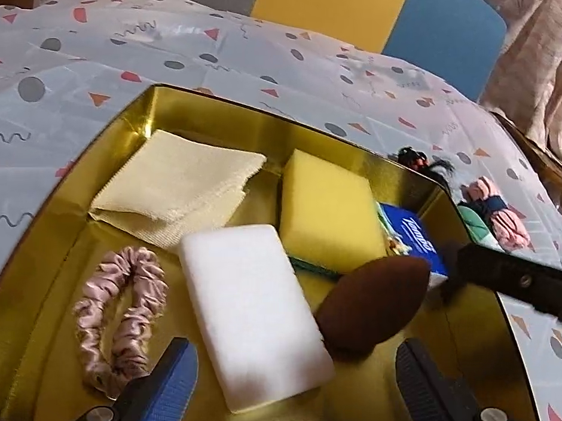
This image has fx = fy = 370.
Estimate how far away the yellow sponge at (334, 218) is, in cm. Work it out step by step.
Physical span ≈ 7.9 cm
Edges: (281, 198), (386, 238)
Span in the image = √((386 − 281)² + (238 − 198)²) = 112 px
Distance from the camera = focal length × physical span ÷ span in the image = 370 × 7.9 ÷ 112 = 26.1 cm
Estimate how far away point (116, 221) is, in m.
0.204
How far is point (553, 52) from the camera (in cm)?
90.5
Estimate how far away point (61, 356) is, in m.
0.143
